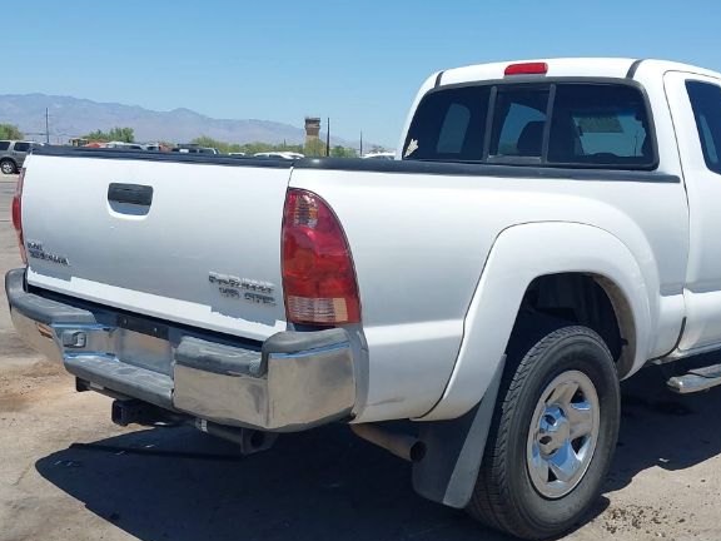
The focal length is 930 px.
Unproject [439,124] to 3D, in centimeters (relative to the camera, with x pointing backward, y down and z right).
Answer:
(-585, -92, 50)

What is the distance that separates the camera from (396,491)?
471cm

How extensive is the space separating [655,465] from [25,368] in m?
4.52

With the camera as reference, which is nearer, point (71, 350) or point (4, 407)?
point (71, 350)

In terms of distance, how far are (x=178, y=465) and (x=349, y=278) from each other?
2328mm

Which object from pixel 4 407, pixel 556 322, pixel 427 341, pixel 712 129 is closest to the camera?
pixel 427 341

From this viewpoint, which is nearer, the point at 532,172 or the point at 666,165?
the point at 532,172

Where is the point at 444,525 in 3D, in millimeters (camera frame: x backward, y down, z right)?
(-4274, 1179, 391)

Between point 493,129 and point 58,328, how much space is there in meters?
2.77

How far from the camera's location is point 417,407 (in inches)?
137

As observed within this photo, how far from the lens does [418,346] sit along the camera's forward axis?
338 centimetres

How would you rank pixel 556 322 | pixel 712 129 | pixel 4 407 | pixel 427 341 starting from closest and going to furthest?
pixel 427 341, pixel 556 322, pixel 712 129, pixel 4 407

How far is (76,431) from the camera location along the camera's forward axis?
18.3 feet

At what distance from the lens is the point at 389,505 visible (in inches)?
178

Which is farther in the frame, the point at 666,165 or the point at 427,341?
the point at 666,165

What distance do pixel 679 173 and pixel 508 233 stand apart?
1.48 meters

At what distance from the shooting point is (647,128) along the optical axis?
4.83m

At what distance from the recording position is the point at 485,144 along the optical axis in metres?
5.54

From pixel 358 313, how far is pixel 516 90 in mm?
2665

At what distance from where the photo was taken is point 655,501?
459 cm

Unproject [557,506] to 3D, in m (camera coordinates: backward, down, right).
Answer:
(-4.04, 1.04, 0.87)

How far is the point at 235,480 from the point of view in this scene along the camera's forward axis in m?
4.84

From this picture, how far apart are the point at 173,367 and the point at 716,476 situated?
10.2ft
